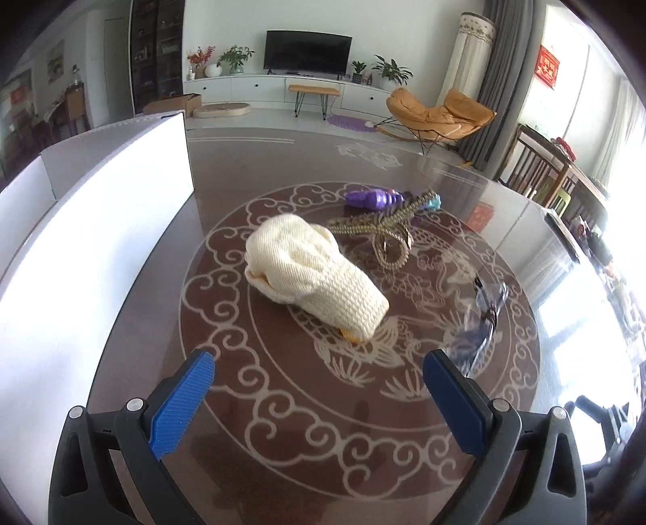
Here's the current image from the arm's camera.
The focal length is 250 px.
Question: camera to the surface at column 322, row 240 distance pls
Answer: 17.0 cm.

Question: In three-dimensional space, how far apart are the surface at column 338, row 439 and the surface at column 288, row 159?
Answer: 34.4 cm.

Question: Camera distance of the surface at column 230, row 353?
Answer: 15.5 cm.

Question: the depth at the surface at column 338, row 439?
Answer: 12.8 cm.

